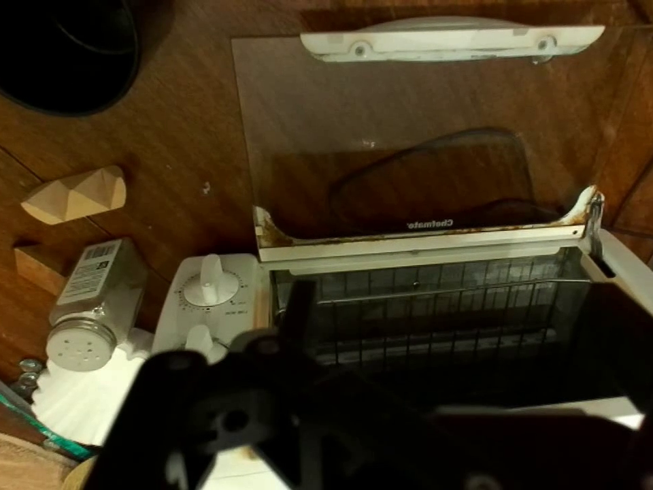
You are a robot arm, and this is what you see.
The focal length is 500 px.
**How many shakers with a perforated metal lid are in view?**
One

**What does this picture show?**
A white toaster oven with its glass door open on a brown wooden surface, with a shaker, white paper filters and wooden blocks nearby and a dark gripper in front.

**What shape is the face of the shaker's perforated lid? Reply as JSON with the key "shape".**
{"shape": "round"}

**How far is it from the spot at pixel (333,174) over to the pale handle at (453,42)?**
137 mm

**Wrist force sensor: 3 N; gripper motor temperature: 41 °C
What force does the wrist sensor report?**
3 N

